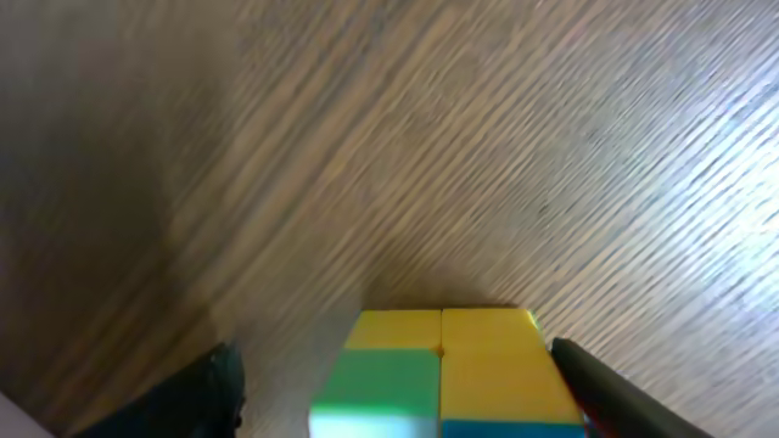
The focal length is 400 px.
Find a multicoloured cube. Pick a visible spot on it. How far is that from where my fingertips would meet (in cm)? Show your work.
Where the fingertips would meet: at (385, 362), depth ≈ 9.5 cm
Multicoloured cube: at (488, 364), depth ≈ 8.3 cm
Ahead = object depth - fingertip depth = 8.3 - 9.5 = -1.2 cm
Right of the fingertips ≈ 2.2 cm
Down from the fingertips ≈ -0.4 cm
Total distance = √(ahead² + right² + down²) = √((-1.2)² + 2.2² + (-0.4)²) = 2.5 cm
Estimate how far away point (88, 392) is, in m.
0.140
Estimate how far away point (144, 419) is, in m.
0.061
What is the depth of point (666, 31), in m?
0.098
